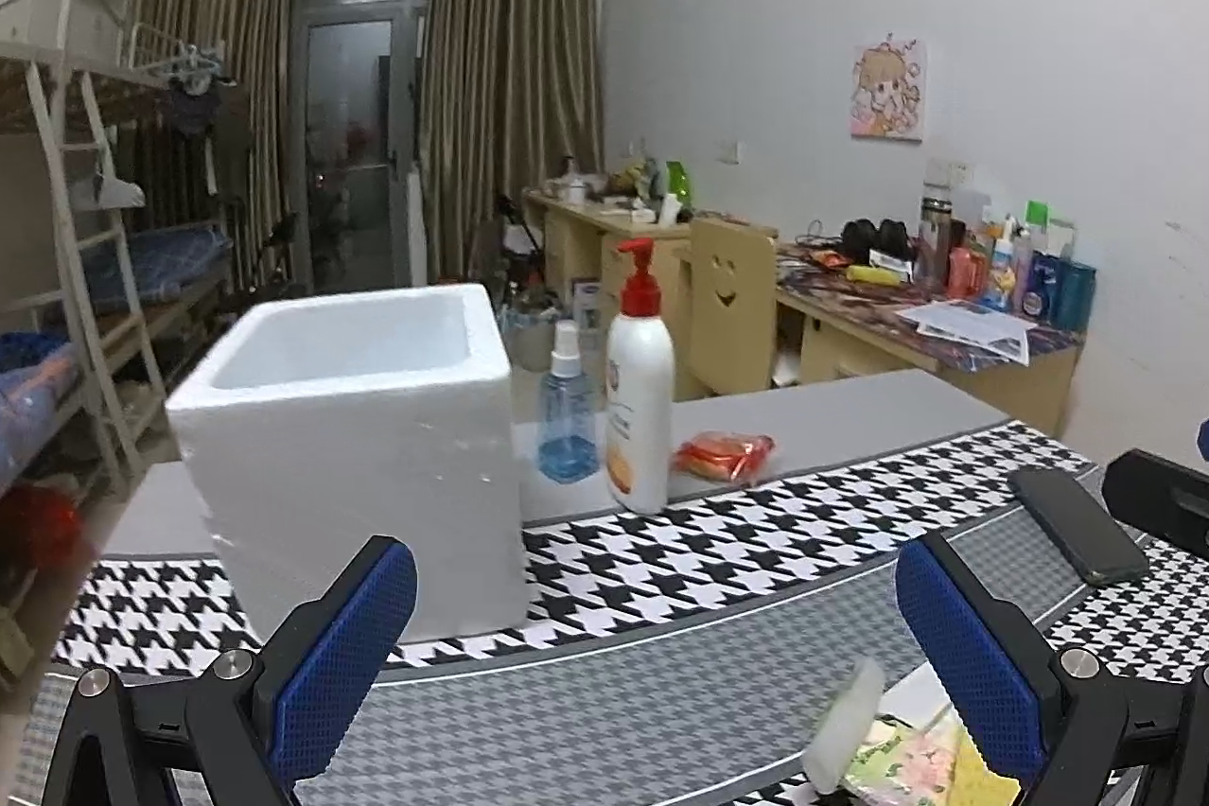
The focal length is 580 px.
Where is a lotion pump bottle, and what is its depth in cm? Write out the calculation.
Location: (639, 382)
Endpoints: (633, 511), (644, 237)
Size in the image = √((644 - 633)² + (511 - 237)²) = 274 px
Physical size ≈ 19.6 cm
Depth = focal length × physical size / size in the image = 580 × 19.6 / 274 = 41.5 cm
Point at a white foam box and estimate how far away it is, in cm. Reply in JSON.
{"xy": [358, 429], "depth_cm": 23.4}
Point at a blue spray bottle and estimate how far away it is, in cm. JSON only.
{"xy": [568, 406], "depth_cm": 44.4}
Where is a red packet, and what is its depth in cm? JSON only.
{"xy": [727, 454], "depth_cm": 47.2}
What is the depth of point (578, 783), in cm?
21.5
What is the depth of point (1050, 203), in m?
1.07
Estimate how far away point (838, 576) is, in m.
0.36
